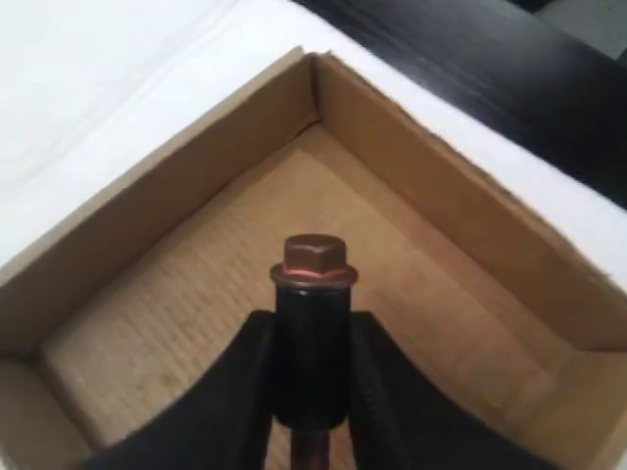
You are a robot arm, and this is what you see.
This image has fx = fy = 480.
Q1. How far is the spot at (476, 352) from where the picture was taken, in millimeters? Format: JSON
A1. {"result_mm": 177}

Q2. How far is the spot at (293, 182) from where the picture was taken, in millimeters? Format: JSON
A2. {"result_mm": 204}

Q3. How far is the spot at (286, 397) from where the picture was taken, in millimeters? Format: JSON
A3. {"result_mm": 106}

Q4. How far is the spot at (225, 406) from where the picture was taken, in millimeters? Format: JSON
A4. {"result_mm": 75}

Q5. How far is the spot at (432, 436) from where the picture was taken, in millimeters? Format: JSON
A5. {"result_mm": 68}

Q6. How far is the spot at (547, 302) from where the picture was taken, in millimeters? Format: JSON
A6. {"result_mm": 170}

